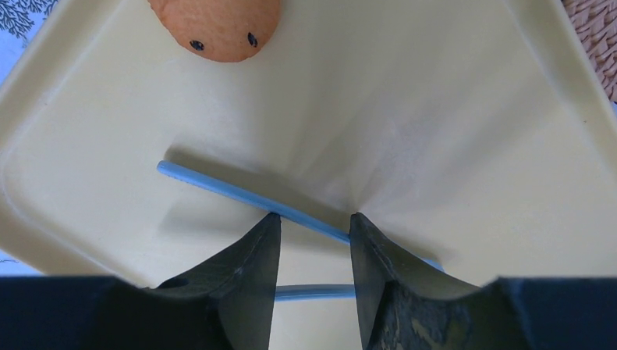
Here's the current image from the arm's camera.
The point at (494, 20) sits 0.116 m from the camera.
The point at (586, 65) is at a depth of 0.117 m.
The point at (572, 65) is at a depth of 0.119 m.
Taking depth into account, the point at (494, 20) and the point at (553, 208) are 0.093 m apart.
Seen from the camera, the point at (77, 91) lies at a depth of 0.127 m.
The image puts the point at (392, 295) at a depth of 0.060 m.
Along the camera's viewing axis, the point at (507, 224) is 0.157 m out.
